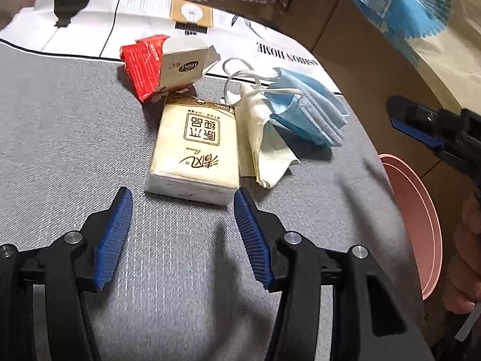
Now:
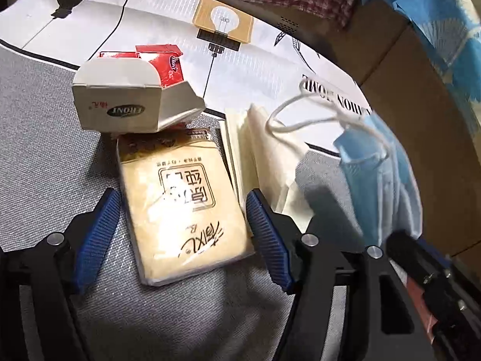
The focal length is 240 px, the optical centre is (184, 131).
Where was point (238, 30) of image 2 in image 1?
[203, 18]
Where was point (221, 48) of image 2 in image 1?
[194, 33]
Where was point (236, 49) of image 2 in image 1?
[205, 32]
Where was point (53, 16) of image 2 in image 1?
[57, 26]
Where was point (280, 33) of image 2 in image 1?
[234, 16]
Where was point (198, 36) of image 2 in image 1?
[176, 27]
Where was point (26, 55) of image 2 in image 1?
[47, 55]
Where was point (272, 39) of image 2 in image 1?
[229, 21]
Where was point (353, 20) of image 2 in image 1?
[293, 0]
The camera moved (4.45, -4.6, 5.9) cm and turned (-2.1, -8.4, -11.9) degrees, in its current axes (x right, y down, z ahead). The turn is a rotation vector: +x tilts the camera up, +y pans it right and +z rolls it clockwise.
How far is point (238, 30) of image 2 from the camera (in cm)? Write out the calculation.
In image 1: (203, 18)
Lens distortion: too large to triangulate
Depth ≈ 21.7 cm
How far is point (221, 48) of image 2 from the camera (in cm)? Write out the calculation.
In image 1: (194, 33)
Lens distortion: too large to triangulate
Depth ≈ 21.1 cm
